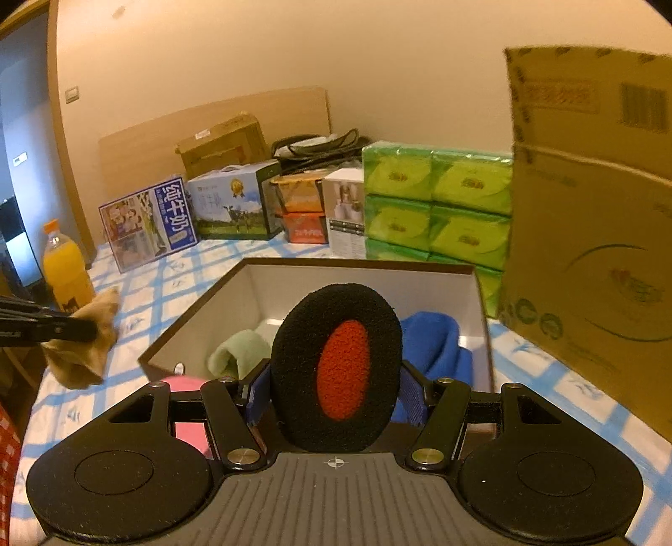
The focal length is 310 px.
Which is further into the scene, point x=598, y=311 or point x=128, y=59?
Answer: Point x=128, y=59.
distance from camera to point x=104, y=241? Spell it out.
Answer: Fifty-three inches.
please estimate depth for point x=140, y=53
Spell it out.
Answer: Forty inches.
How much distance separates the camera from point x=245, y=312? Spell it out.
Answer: Eighteen inches.
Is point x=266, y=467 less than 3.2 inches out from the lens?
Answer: Yep.
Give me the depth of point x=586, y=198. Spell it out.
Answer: Nine inches.
